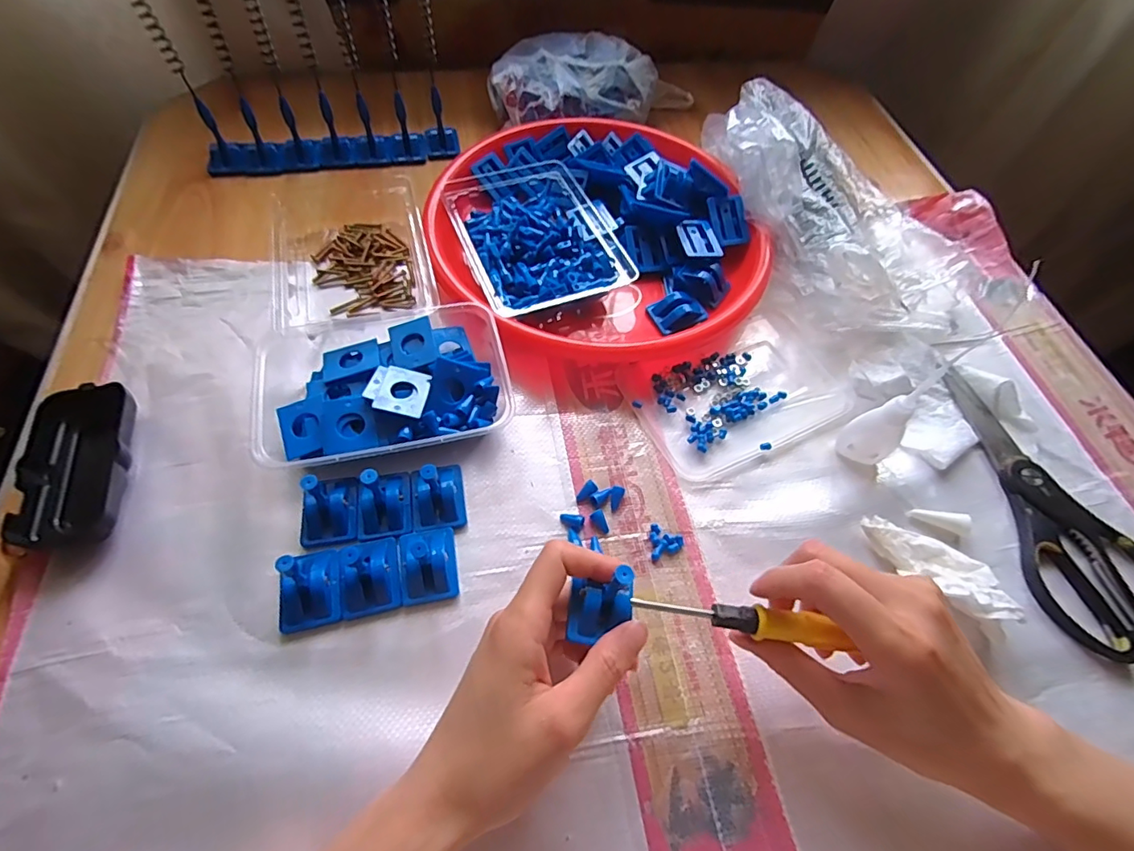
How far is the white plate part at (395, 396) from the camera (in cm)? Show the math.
Opposite edges: (367, 382), (428, 397)
True span ≈ 4.3 cm
Span in the image = √((428 − 367)² + (397 − 382)²) = 63 px
Focal length ≈ 520 px
Depth = focal length × true span ÷ span in the image = 520 × 4.3 ÷ 63 = 35.5 cm
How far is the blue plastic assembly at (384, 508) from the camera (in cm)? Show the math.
Opposite edges: (371, 468), (371, 539)
True span ≈ 4.4 cm
Span in the image = 539 − 468 = 71 px
Depth = focal length × true span ÷ span in the image = 520 × 4.4 ÷ 71 = 32.2 cm
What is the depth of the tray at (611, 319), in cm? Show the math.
Opposite edges: (425, 244), (771, 244)
True span ≈ 31.0 cm
Span in the image = 771 − 425 = 346 px
Depth = focal length × true span ÷ span in the image = 520 × 31.0 ÷ 346 = 46.6 cm
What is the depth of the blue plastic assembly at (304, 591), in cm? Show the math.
Opposite edges: (309, 553), (309, 629)
True span ≈ 4.4 cm
Span in the image = 629 − 553 = 76 px
Depth = focal length × true span ÷ span in the image = 520 × 4.4 ÷ 76 = 30.1 cm
